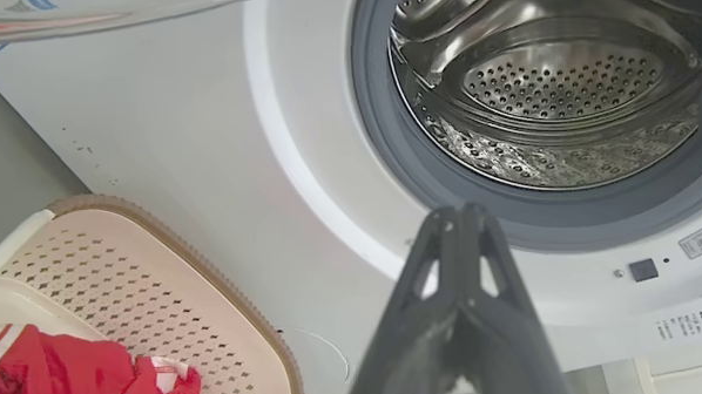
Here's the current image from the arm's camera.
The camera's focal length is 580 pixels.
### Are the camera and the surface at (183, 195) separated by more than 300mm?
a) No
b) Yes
b)

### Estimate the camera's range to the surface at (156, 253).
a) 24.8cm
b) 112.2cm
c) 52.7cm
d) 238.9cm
c)

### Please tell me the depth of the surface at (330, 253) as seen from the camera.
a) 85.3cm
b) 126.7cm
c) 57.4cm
c)

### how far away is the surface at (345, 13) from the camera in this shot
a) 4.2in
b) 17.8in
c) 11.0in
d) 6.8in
b)

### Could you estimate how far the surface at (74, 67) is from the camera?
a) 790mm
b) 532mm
b)

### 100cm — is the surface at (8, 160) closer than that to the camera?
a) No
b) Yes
b)

